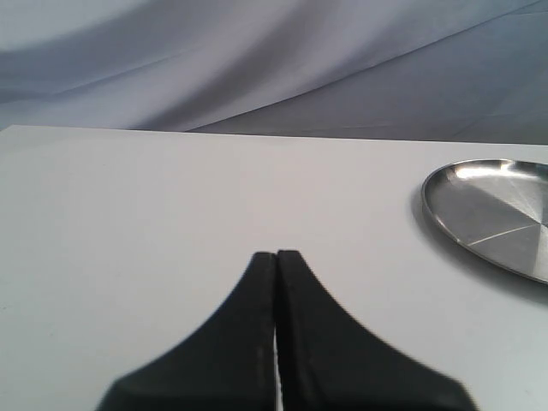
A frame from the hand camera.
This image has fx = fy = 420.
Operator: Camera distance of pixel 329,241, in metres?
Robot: 0.435 metres from the camera.
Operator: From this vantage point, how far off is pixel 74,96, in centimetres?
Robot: Looks like 90.5 centimetres.
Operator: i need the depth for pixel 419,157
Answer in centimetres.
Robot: 60.8 centimetres, roughly.
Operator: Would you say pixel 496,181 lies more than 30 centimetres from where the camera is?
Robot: Yes
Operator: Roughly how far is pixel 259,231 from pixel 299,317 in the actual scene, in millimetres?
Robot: My estimate is 369 millimetres.
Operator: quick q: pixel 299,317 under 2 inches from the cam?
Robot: No
